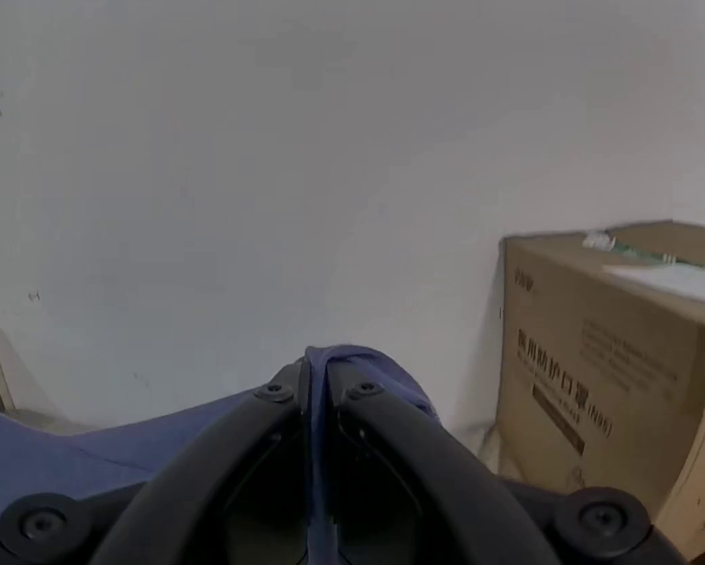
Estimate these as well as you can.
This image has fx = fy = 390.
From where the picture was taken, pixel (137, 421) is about 96.8 centimetres away.
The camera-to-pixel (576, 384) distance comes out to 56.8 centimetres.
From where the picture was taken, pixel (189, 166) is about 79.3 centimetres away.
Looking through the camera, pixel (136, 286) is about 86.4 centimetres away.
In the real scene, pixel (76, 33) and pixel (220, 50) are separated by 44.7 centimetres, point to point.
